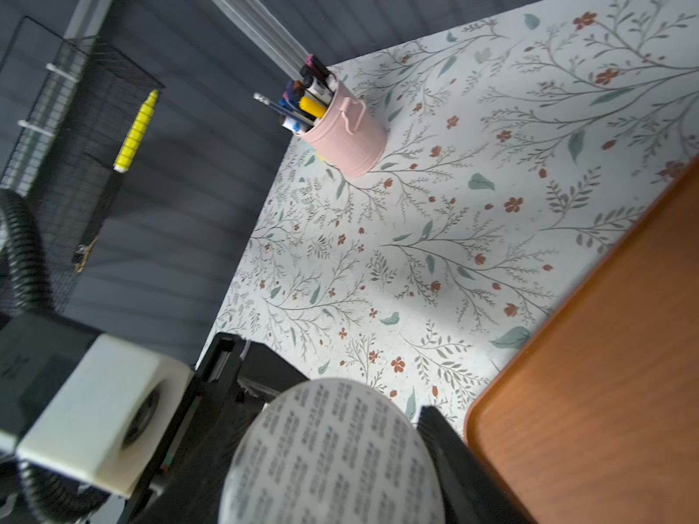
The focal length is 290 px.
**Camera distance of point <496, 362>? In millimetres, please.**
roughly 276 mm

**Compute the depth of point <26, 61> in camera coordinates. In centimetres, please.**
roughly 40.7 cm

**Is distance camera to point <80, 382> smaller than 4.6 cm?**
no

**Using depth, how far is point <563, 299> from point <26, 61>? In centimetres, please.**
roughly 74.1 cm

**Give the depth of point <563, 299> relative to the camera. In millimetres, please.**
roughly 257 mm

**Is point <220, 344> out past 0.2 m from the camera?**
no

